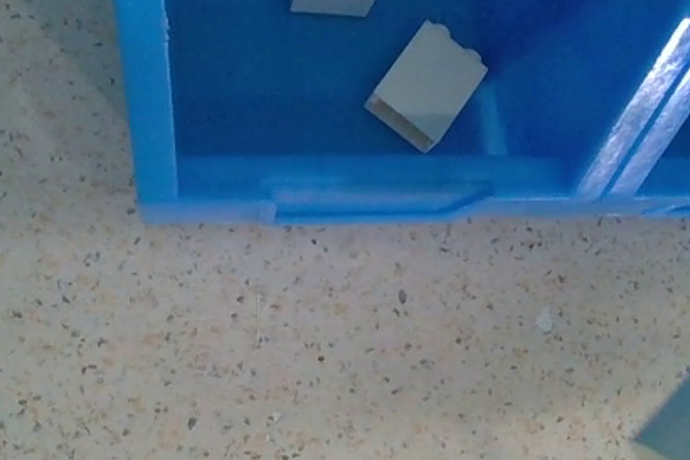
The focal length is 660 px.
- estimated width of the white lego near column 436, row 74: 1.3 inches
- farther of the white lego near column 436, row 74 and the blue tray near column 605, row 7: the white lego
